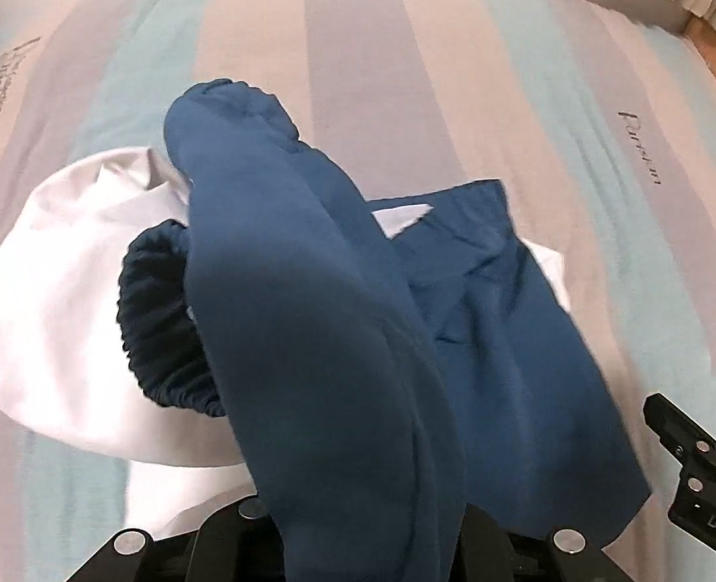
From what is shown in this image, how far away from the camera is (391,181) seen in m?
0.393

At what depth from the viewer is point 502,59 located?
1.681 feet

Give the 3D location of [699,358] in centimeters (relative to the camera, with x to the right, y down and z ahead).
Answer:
(38.4, 6.1, 33.5)

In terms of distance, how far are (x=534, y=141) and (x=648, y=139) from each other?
0.869 ft

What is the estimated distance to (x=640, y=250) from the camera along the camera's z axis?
0.406m

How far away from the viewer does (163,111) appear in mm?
414

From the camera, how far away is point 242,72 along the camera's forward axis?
44.2 cm

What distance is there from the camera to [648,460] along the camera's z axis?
28.1 cm

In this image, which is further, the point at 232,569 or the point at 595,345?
the point at 595,345

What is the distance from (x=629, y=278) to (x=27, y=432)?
0.600 meters

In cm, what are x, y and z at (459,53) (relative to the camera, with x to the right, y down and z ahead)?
(14.4, -34.3, 50.3)

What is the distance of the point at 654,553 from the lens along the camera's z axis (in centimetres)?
24.4

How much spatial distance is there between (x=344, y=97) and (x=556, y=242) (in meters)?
0.282

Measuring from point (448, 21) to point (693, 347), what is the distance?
56.3 centimetres

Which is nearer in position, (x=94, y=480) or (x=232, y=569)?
(x=232, y=569)

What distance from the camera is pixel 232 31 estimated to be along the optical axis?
1.570ft

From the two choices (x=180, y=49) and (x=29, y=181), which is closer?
(x=29, y=181)

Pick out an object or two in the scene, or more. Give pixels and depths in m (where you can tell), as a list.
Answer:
- striped bed sheet (649,272): 0.393 m
- blue sleeve (286,298)
- white panel (68,298)
